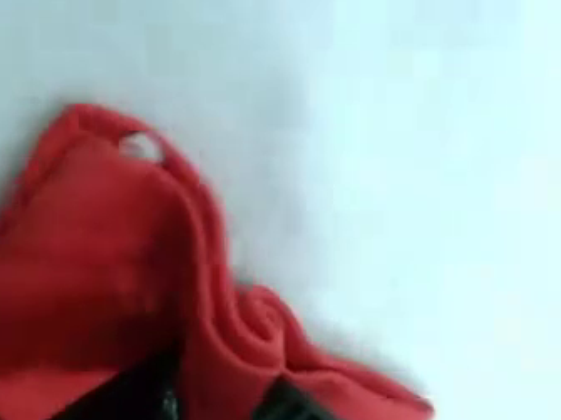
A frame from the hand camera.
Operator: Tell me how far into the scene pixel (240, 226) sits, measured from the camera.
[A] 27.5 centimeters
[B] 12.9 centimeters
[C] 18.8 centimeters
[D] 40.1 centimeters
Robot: [B]
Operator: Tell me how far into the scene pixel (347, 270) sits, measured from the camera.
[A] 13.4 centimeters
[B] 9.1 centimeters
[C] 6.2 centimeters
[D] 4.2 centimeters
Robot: [A]
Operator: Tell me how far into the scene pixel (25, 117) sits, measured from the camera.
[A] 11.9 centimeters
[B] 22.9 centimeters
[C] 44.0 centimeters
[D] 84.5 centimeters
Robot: [A]
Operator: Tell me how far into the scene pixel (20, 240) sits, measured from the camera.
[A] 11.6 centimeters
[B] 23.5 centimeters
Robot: [A]
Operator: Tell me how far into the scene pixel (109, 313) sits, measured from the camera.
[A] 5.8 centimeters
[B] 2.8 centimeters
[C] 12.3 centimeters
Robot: [C]
